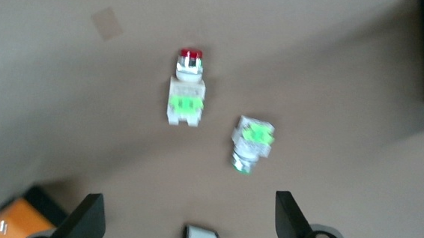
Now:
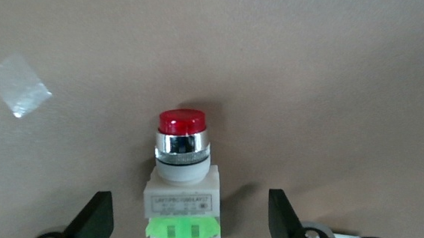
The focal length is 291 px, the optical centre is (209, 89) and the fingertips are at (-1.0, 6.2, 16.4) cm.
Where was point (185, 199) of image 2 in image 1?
[189, 89]
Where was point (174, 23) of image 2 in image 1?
[193, 5]
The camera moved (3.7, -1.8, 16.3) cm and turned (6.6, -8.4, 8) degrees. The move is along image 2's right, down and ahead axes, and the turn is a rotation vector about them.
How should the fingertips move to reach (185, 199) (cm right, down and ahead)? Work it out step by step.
Same point in image 1: (189, 89)
Lens distortion: small
Corrected for the turn = (189, 89) rotated by (-6.6, 8.4, -8) degrees = (234, 122)
Shift in y = 122 - 199 = -77 px
Pixels from centre = 122 - 89 = 33 px
Depth = (focal length * move down - pixels from centre * move ahead) / shift = (291 * (-1.8) - 33 * 16.3) / (-77) = (-523.8 - 537.9) / (-77) = -1061.7 / (-77) = 13.8 cm
Right of the camera = (x - centre x) * depth / focal length = (185 - 209) * 13.8 / 291 = -1.1 cm
Down from the camera = (y - centre y) * depth / focal length = (199 - 89) * 13.8 / 291 = 5.2 cm
From the fingertips = (right, down, depth) - fingertips = (-1.1, 5.2, 13.8) - (-1.0, 6.2, 16.4) = (-0.1, -1.0, -2.6) cm
Would closing now pinch that exact spot? maybe
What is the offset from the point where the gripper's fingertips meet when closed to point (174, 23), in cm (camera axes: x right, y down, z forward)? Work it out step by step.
Same point in image 1: (193, 5)
Lens distortion: small
Corrected for the turn = (193, 5) rotated by (-6.6, 8.4, -8) degrees = (227, 40)
Shift in x = 227 - 174 = 53 px
Pixels from centre = 227 - 209 = 18 px
Depth = (focal length * move right - pixels from centre * move ahead) / shift = (291 * 3.7 - 18 * 16.3) / 53 = (1076.7 - 293.4) / 53 = 783.3 / 53 = 14.8 cm
Right of the camera = (x - centre x) * depth / focal length = (174 - 209) * 14.8 / 291 = -1.8 cm
Down from the camera = (y - centre y) * depth / focal length = (23 - 89) * 14.8 / 291 = -3.4 cm
From the fingertips = (right, down, depth) - fingertips = (-1.8, -3.4, 14.8) - (-1.0, 6.2, 16.4) = (-0.8, -9.6, -1.6) cm
Would closing now pinch that exact spot? no
